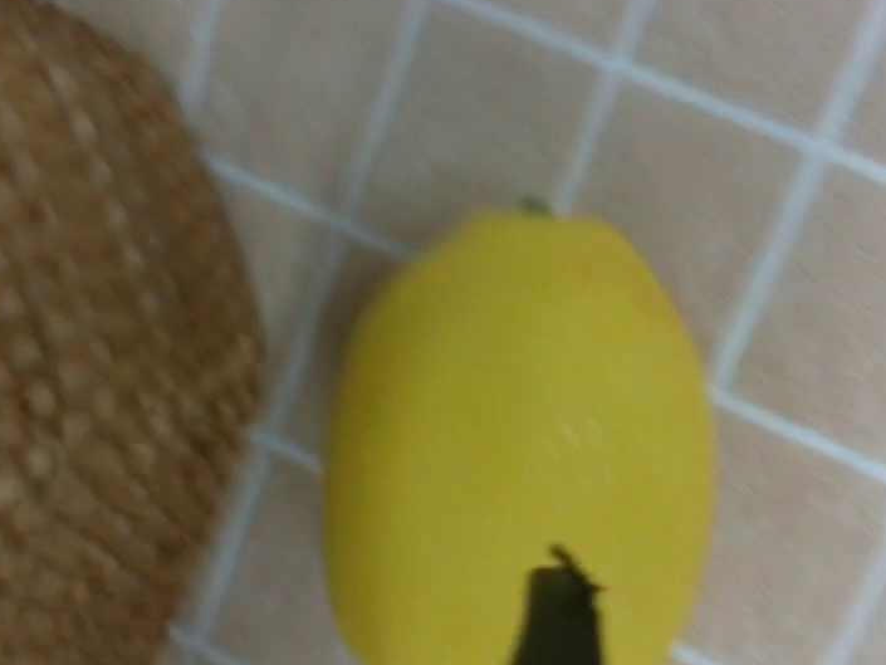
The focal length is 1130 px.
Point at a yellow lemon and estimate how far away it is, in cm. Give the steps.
Location: (520, 455)
Edge pixels: (324, 478), (714, 478)
Size in pixels = 714 - 324 = 390 px
Actual size ≈ 6.2 cm
Distance from the camera = focal length × actual size / size in pixels = 1130 × 6.2 / 390 = 18.0 cm
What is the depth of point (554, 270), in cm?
17.3
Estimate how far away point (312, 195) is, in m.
0.226
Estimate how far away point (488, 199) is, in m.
0.216
